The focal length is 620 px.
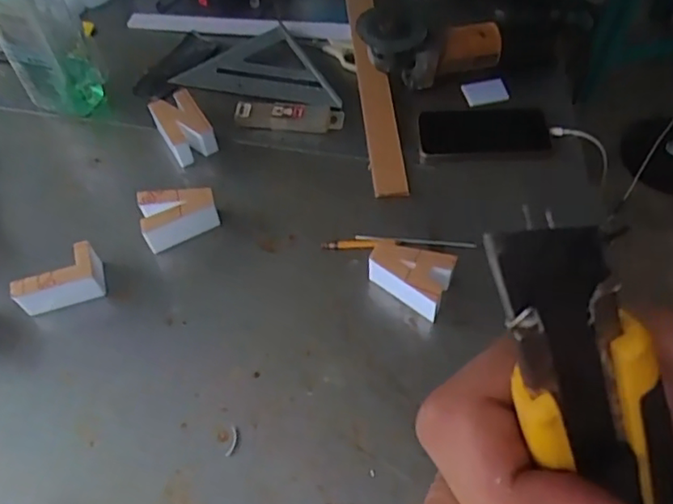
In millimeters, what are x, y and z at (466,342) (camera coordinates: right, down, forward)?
(134, 94, 636)

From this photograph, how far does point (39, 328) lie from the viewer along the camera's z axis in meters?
0.687

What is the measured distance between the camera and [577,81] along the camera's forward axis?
38.07 inches

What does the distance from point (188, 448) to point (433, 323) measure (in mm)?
274

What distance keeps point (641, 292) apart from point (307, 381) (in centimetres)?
126.3

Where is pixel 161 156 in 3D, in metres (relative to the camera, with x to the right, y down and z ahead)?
(-0.233, -0.127, 0.819)

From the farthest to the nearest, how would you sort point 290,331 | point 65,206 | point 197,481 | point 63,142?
point 63,142
point 65,206
point 290,331
point 197,481

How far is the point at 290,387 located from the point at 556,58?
0.634m

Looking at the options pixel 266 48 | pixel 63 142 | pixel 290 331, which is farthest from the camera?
pixel 266 48

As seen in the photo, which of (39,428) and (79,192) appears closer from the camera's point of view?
(39,428)

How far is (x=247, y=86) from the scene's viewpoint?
2.851 ft

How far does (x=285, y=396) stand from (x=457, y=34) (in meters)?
0.519

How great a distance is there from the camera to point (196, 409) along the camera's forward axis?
0.608 m

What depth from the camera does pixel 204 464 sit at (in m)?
0.577

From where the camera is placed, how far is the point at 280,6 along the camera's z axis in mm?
1047

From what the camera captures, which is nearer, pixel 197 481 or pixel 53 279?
pixel 197 481

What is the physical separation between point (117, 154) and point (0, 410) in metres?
0.357

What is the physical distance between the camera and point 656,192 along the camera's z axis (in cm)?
171.3

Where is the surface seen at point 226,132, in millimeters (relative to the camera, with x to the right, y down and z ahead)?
(-146, -159, 817)

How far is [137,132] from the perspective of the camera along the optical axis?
33.36 inches

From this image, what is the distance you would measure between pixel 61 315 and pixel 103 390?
121mm

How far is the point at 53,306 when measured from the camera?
0.681 meters
